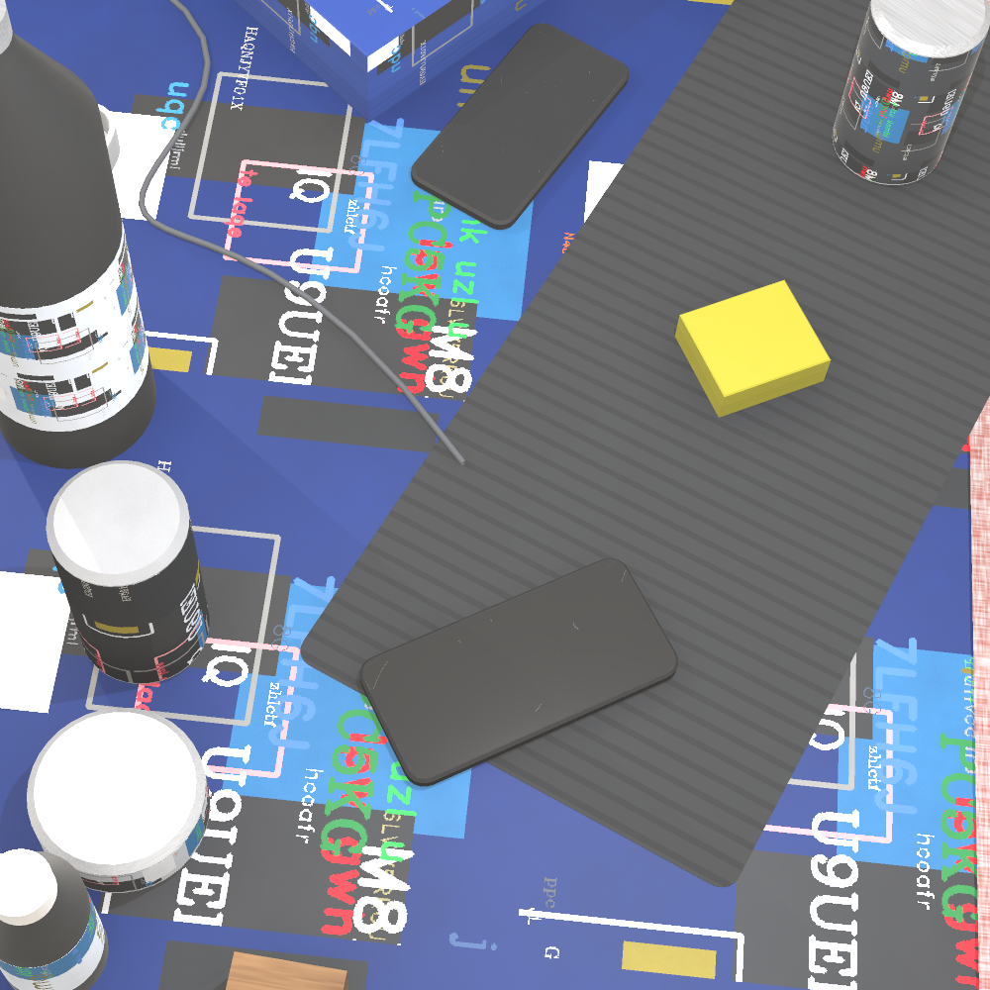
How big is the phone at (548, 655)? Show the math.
Real size ≈ 15.3 cm
Edge pixels: (383, 729), (650, 610)
Size in pixels = √((650 - 383)² + (729 - 610)²) = 292 px
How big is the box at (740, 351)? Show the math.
Real size ≈ 7.0 cm
Edge pixels: (692, 368), (811, 327)
Size in pixels = √((811 - 692)² + (368 - 327)²) = 126 px
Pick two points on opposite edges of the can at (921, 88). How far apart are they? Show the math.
Real size ≈ 6.5 cm
Edge pixels: (850, 67), (961, 100)
Size in pixels = √((961 - 850)² + (100 - 67)²) = 116 px
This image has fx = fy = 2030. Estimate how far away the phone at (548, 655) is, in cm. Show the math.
Distance = focal length · real size / size in pixels = 2030 · 15.3 / 292 = 106.4 cm
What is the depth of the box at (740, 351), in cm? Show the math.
Distance = focal length · real size / size in pixels = 2030 · 7.0 / 126 = 112.8 cm
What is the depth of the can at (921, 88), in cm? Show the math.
Distance = focal length · real size / size in pixels = 2030 · 6.5 / 116 = 113.8 cm
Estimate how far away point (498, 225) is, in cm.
117.0
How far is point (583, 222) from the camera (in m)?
1.181
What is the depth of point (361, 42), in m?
1.160
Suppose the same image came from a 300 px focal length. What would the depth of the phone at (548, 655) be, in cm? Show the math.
Distance = focal length · real size / size in pixels = 300 · 15.3 / 292 = 15.7 cm
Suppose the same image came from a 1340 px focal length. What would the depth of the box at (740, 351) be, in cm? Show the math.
Distance = focal length · real size / size in pixels = 1340 · 7.0 / 126 = 74.4 cm
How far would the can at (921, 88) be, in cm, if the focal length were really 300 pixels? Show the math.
Distance = focal length · real size / size in pixels = 300 · 6.5 / 116 = 16.8 cm
